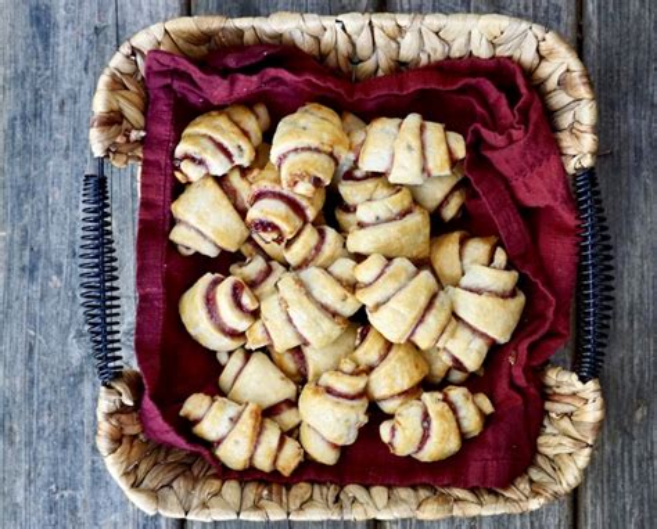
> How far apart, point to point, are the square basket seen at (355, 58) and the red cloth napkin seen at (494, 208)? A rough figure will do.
115 mm.
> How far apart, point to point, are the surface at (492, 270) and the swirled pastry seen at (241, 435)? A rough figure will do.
166 mm.
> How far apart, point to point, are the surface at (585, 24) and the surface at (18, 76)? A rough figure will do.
352 mm.
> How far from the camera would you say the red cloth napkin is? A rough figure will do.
870 mm.
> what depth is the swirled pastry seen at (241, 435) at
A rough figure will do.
852 mm.
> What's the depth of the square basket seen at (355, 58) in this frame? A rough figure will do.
875 mm.
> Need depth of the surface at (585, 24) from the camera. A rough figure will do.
952 mm.
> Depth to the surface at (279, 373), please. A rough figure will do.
880 mm.
